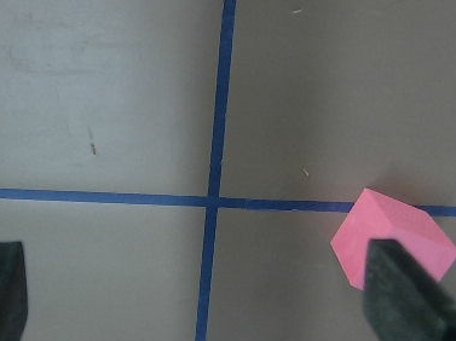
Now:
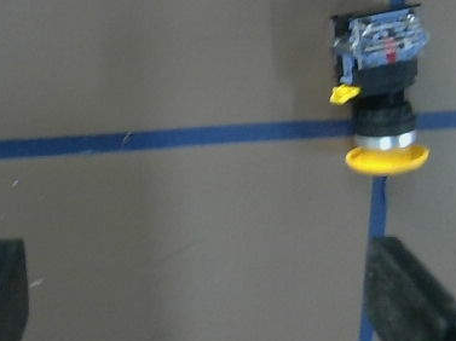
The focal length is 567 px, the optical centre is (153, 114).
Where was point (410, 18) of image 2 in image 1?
out of view
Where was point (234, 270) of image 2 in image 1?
[437, 22]
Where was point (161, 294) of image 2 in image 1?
[381, 35]
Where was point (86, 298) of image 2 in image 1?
[327, 30]
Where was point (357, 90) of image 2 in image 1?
out of view
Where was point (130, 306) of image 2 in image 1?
[356, 41]
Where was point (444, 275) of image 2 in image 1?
out of view
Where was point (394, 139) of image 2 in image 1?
out of view
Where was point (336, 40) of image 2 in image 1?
out of view
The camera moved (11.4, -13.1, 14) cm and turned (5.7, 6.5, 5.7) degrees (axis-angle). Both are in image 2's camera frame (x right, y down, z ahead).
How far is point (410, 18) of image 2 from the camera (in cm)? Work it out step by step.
In image 1: out of view, so can't triangulate
Depth by eye ≈ 26.4 cm
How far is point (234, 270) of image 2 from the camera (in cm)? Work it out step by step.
In image 1: (437, 22)
Lens distortion: small
Corrected for the turn = (437, 22) rotated by (-5.7, -6.5, -5.7) degrees = (351, 59)
Disparity in y = 59 - 270 = -211 px
Pixels from centre = 59 - 114 = -55 px
Depth = (focal length × move down - pixels from centre × move ahead) / disparity = (567 × (-13.1) - (-55) × 14) / (-211) = (-7427.7 - (-770)) / (-211) = -6657.7 / (-211) = 31.6 cm
